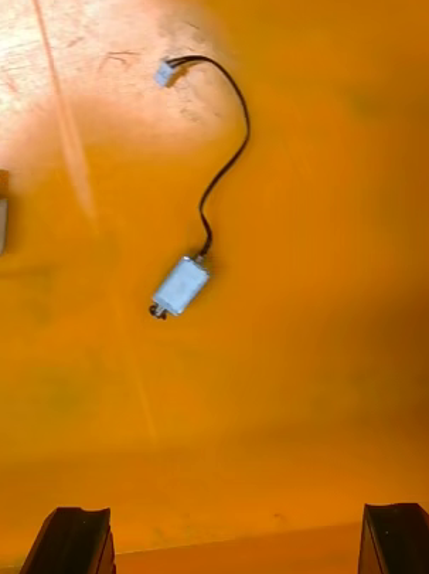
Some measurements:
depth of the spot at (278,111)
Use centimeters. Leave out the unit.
17.7
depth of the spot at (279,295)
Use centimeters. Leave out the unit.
20.0
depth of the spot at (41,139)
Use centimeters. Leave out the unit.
18.7
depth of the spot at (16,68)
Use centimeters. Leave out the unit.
17.9
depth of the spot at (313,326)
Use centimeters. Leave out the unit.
20.3
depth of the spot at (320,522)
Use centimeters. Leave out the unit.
23.4
